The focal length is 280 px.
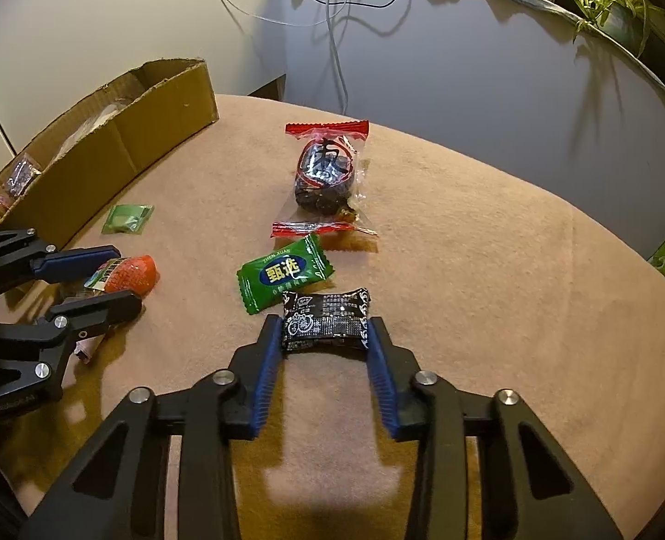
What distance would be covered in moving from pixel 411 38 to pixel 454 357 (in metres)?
0.583

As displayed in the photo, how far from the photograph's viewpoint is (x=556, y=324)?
4.78 inches

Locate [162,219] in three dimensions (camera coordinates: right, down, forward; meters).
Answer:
(-0.112, -0.032, 0.161)

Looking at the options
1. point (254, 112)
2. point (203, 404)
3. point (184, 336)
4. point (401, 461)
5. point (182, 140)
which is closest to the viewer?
point (203, 404)

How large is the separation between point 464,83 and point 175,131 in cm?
53.3

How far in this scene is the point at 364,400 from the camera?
4.35 inches

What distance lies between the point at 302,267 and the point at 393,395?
76 mm

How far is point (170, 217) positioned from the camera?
0.162 metres

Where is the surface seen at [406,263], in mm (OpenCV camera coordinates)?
(39, -3, 145)

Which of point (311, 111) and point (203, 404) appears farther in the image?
point (311, 111)

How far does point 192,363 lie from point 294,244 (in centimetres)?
7.7

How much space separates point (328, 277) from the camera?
5.20 inches

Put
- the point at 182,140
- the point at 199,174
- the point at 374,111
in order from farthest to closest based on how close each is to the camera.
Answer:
the point at 374,111, the point at 182,140, the point at 199,174

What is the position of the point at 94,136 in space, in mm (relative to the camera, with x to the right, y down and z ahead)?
(-167, -91, 128)

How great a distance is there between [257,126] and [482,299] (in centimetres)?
21.5

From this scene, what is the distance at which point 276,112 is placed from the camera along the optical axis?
0.746ft

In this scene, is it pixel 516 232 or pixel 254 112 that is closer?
pixel 516 232

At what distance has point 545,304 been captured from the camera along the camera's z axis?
12.8 centimetres

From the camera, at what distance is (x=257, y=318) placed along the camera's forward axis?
129 millimetres

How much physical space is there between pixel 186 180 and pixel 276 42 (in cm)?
57.8

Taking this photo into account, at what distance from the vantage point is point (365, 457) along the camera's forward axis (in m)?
0.097

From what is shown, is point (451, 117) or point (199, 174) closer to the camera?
point (199, 174)

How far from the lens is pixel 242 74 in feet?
1.586
